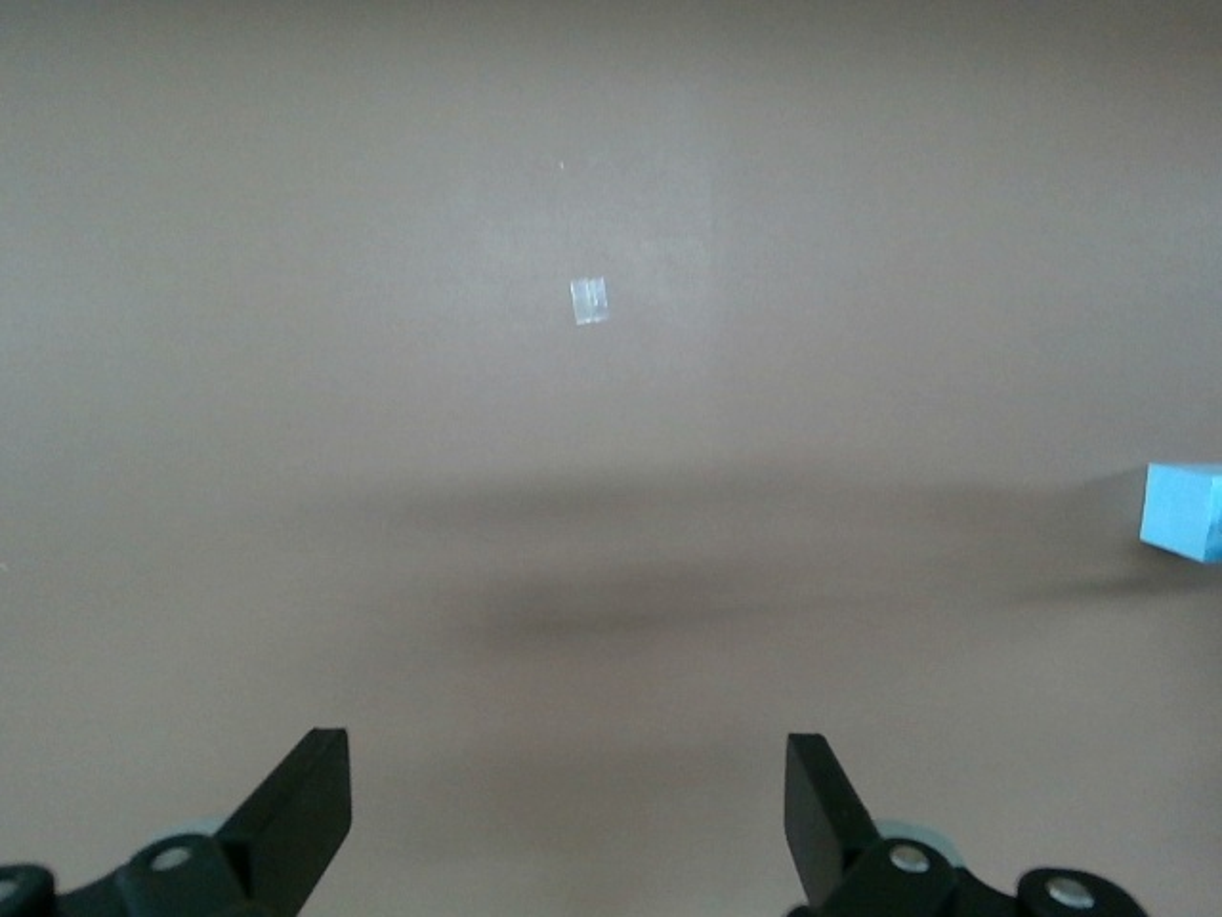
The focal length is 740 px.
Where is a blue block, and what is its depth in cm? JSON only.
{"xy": [1180, 520], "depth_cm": 52.9}
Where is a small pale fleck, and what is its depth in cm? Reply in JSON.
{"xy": [592, 310], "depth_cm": 52.5}
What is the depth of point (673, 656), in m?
0.572
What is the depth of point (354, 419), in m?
0.536
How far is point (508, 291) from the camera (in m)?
0.521
